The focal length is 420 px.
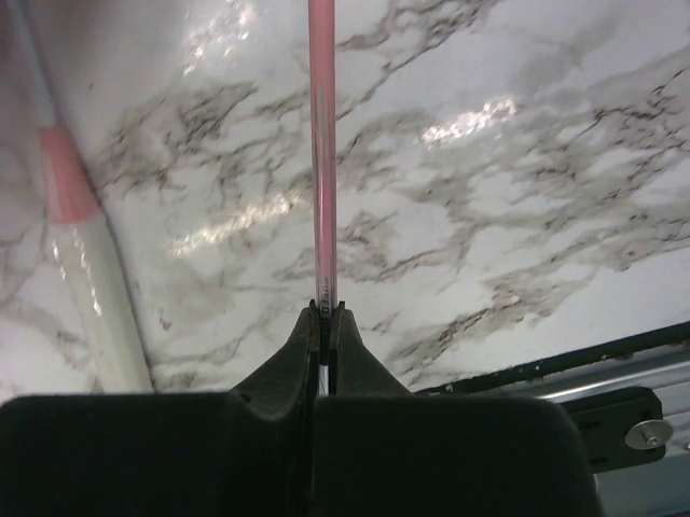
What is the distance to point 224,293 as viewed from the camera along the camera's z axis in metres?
0.245

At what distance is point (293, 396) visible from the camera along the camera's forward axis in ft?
0.244

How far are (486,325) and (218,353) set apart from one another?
167 mm

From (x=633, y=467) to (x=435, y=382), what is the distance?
178 millimetres

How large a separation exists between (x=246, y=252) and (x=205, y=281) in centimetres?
3.3

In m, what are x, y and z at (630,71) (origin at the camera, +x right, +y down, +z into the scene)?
(0.119, -0.080, 0.177)

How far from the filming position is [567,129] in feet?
0.623

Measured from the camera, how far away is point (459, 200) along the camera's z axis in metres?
0.210

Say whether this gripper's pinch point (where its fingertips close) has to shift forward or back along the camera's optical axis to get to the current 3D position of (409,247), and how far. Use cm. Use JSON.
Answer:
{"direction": "forward", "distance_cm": 7.5}

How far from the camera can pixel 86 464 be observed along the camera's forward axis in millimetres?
30

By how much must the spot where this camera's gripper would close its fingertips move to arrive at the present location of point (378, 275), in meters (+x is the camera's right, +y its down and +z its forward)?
(0.023, -0.012, 0.085)

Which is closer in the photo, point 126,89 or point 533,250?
point 126,89

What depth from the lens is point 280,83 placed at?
185mm

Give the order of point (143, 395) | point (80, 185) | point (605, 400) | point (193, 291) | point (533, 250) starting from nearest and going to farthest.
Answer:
point (143, 395) → point (80, 185) → point (533, 250) → point (193, 291) → point (605, 400)

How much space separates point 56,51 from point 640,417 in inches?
15.28

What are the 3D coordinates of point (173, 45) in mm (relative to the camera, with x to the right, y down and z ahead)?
(-75, -92, 179)

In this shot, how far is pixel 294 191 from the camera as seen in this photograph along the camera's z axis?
0.210 meters

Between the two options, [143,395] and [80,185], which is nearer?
[143,395]

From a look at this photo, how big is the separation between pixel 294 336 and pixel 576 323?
0.199m

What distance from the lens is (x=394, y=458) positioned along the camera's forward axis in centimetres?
3.0

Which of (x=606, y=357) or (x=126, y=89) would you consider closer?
(x=126, y=89)

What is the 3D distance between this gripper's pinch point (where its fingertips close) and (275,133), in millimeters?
96

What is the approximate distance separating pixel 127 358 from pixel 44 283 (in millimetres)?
66

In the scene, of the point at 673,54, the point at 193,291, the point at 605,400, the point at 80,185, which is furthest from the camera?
the point at 605,400

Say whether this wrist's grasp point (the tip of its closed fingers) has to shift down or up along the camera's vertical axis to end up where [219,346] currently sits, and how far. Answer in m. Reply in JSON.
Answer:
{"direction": "down", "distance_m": 0.034}

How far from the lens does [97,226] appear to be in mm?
213

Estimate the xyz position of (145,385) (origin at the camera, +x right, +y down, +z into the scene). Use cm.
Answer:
(-12.8, 7.8, 26.4)
